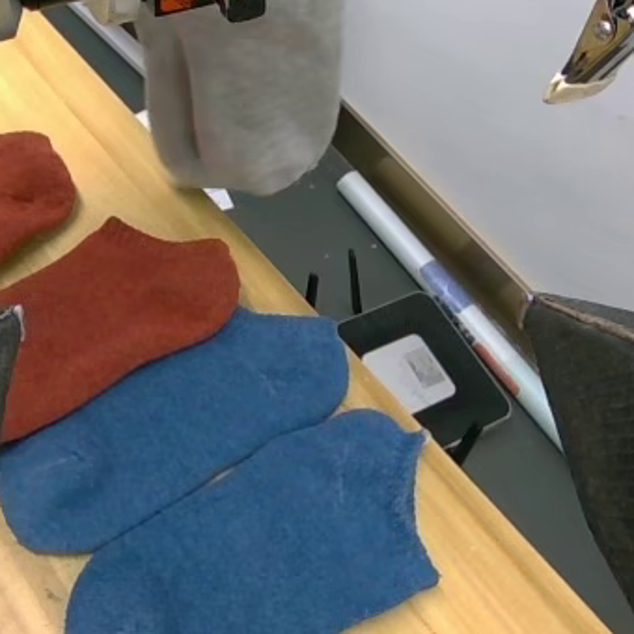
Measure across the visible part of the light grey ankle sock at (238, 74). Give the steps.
Actual size ≈ 9.5 cm
Opposite edges: (145, 86), (341, 63)
Size in pixels = sqrt((341 - 145)^2 + (86 - 63)^2) = 197 px
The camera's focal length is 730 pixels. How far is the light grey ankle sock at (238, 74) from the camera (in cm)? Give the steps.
Depth = focal length * actual size / size in pixels = 730 * 9.5 / 197 = 35.2 cm
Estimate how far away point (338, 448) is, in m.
0.330
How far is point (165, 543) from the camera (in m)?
0.300
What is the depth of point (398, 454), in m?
0.332
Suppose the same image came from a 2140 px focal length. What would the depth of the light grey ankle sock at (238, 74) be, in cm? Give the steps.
Depth = focal length * actual size / size in pixels = 2140 * 9.5 / 197 = 103.2 cm
